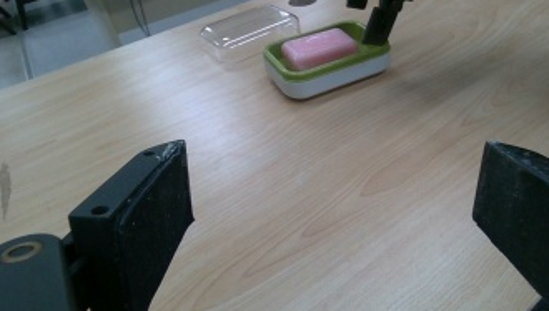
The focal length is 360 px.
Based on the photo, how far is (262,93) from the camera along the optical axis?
41.6 cm

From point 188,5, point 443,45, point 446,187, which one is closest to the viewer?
point 446,187

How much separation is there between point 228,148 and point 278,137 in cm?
5.0

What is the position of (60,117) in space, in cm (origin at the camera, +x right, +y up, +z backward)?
(-25.8, 4.6, -45.1)

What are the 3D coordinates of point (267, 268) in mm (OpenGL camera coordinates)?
(-5, -79, -254)

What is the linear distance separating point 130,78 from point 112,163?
0.17 meters

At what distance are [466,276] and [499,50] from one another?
0.30m

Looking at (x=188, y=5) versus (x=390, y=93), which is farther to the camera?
(x=188, y=5)

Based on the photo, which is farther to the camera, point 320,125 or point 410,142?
point 320,125

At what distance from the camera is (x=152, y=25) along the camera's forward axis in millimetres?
1419

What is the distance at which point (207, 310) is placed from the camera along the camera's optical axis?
24.0 centimetres

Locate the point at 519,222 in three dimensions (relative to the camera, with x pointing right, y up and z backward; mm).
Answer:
(57, -15, -80)

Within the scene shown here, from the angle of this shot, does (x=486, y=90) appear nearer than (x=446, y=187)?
No

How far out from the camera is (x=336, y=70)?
1.225 ft

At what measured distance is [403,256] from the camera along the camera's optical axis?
24.1cm

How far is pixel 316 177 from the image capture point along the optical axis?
1.010ft

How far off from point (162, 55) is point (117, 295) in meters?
0.51

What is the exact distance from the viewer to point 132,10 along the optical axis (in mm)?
1370

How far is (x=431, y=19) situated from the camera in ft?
1.58

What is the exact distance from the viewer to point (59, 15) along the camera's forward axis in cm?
277.8

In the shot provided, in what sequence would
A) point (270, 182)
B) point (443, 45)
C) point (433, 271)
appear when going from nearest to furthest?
point (433, 271) < point (270, 182) < point (443, 45)

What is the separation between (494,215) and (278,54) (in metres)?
0.35

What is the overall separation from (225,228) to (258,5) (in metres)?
0.46
